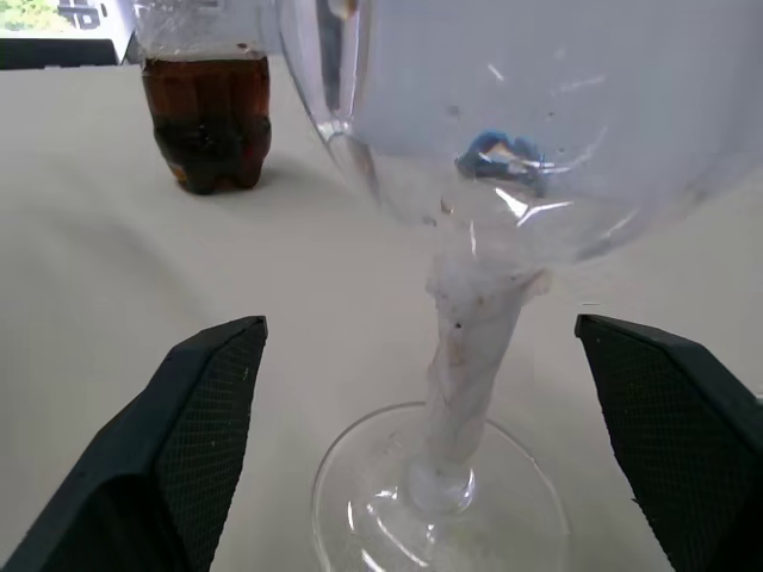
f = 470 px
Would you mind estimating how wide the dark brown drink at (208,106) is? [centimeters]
6cm
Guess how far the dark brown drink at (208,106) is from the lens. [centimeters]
25cm
